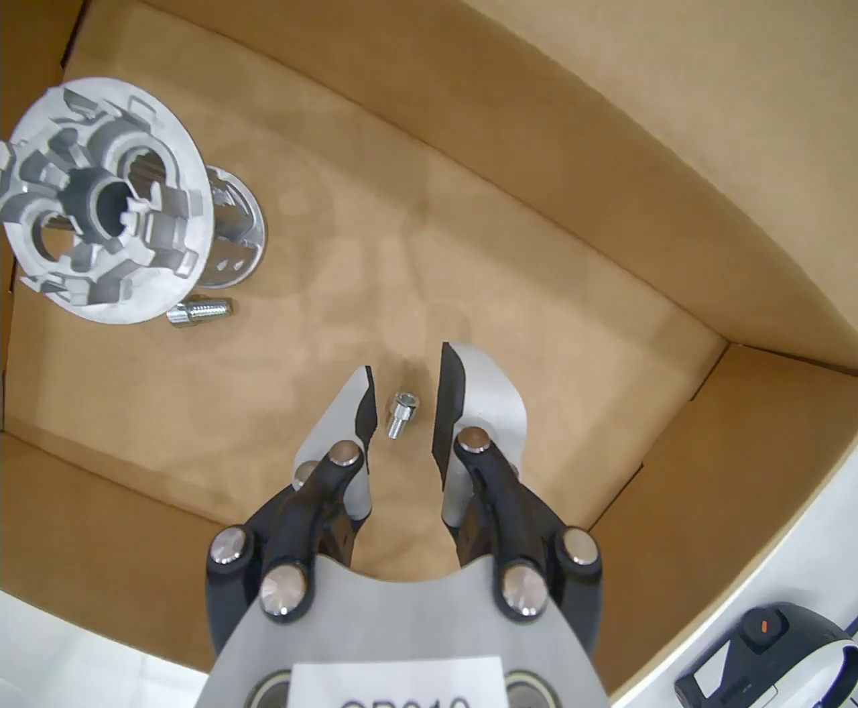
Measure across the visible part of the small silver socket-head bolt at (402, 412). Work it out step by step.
Actual size: about 2.2 cm
Edge pixels: (396, 438), (408, 392)
Size in pixels = sqrt((408 - 396)^2 + (438 - 392)^2) = 48 px
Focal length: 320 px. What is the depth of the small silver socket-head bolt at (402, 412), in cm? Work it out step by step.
Depth = focal length * actual size / size in pixels = 320 * 2.2 / 48 = 14.7 cm
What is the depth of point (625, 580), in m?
0.140
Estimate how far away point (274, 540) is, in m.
0.065
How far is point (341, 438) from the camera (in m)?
0.092
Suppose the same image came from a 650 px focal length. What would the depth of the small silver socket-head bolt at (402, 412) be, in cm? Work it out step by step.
Depth = focal length * actual size / size in pixels = 650 * 2.2 / 48 = 29.8 cm
